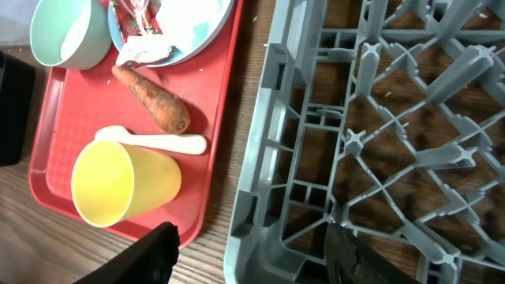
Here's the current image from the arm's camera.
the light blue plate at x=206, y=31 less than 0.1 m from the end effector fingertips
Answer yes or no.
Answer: no
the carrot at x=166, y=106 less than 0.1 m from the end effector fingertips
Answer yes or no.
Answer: no
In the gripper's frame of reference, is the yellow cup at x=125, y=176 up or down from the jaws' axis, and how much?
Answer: down by 0.082 m
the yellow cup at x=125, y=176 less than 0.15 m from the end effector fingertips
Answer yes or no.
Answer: no
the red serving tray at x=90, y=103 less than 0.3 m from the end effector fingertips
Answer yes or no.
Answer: no
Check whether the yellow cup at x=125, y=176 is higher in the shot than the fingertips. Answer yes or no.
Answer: yes
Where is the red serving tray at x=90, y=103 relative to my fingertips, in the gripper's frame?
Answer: left by 0.227 m / down by 0.029 m / forward by 0.274 m
